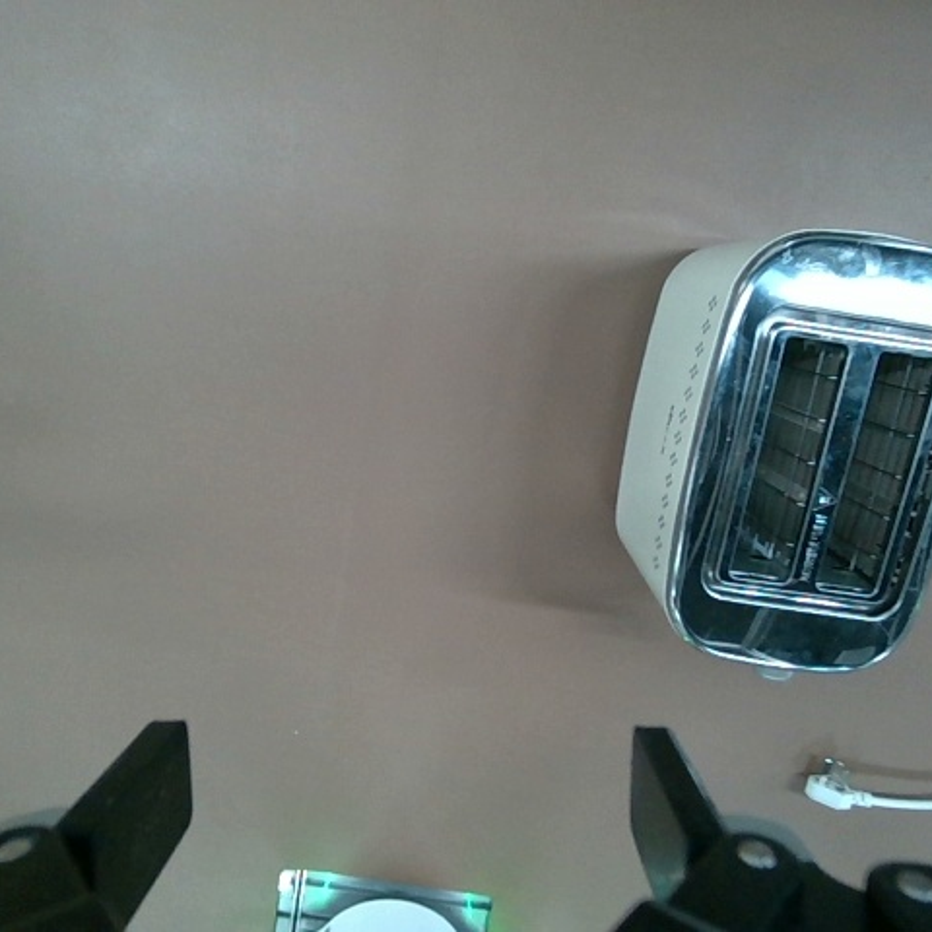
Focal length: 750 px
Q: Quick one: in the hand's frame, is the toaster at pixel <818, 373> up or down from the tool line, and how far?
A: 8.3 centimetres up
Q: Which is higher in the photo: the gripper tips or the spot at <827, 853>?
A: the gripper tips
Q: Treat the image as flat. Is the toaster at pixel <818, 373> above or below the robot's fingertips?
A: above
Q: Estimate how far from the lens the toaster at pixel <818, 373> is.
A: 42.2 centimetres
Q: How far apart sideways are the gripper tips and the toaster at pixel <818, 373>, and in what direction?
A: 21.2 centimetres right
